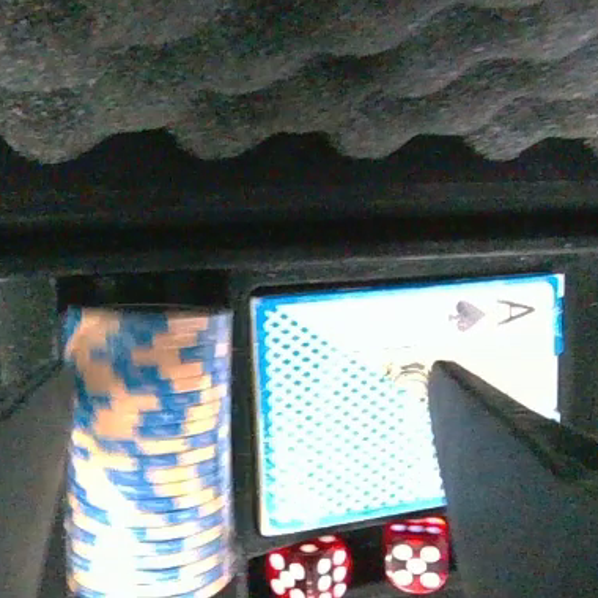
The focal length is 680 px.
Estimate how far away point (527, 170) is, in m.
0.17
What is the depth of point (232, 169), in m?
0.15
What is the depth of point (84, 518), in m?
0.15
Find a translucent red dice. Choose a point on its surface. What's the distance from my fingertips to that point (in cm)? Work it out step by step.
Where the fingertips would meet: at (249, 378), depth ~ 14.9 cm
Translucent red dice: at (304, 567), depth ~ 18.5 cm
Ahead = object depth - fingertip depth = 18.5 - 14.9 = 3.6 cm
Right of the fingertips ~ 1.4 cm
Down from the fingertips ~ 5.6 cm
Straight-line distance = sqrt(ahead**2 + right**2 + down**2) = sqrt(3.6**2 + 1.4**2 + 5.6**2) = 6.8 cm
